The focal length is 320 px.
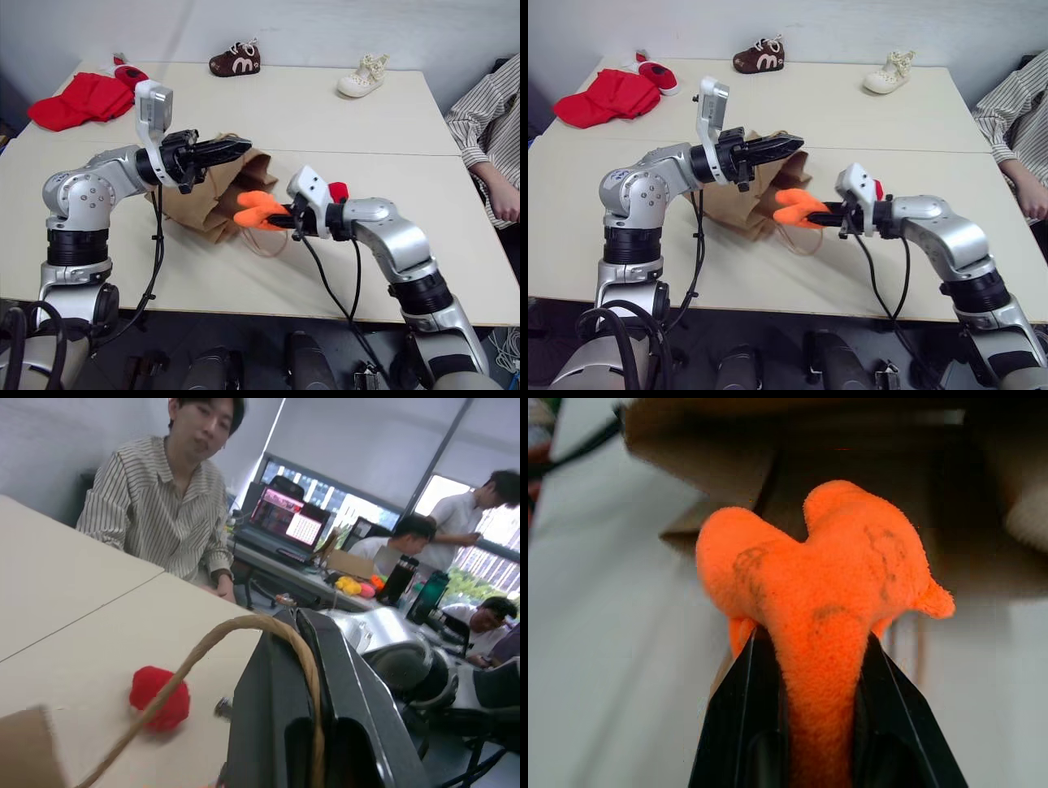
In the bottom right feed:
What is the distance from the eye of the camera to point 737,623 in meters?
0.099

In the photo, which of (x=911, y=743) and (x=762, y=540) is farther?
(x=762, y=540)

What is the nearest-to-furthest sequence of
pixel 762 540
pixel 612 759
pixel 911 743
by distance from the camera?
pixel 911 743, pixel 762 540, pixel 612 759

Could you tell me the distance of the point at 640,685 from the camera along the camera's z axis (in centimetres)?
17.7

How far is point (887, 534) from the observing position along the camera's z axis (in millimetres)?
84

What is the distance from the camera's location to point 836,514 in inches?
3.78

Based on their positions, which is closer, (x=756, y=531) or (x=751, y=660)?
(x=751, y=660)

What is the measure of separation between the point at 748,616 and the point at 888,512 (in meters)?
0.050

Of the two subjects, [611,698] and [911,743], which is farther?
[611,698]

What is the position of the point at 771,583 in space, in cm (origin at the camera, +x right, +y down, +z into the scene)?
(-0.3, -0.2, 7.1)

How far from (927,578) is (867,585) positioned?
0.035 meters

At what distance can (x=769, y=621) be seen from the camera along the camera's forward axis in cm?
7.0

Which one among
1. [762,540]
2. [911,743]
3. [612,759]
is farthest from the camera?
[612,759]

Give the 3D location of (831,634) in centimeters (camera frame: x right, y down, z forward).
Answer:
(0.9, 0.8, 6.3)

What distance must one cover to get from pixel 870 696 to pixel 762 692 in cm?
1.9

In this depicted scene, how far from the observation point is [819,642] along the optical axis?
0.062 m

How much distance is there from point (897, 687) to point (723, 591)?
0.052 m

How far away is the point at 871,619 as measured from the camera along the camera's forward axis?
72mm

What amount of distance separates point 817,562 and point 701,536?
0.043 m

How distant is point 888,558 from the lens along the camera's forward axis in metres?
0.080

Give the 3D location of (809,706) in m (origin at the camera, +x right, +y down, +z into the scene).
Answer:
(0.005, 0.022, 0.060)

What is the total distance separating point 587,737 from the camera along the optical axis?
6.56 inches

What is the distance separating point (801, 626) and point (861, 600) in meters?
0.015
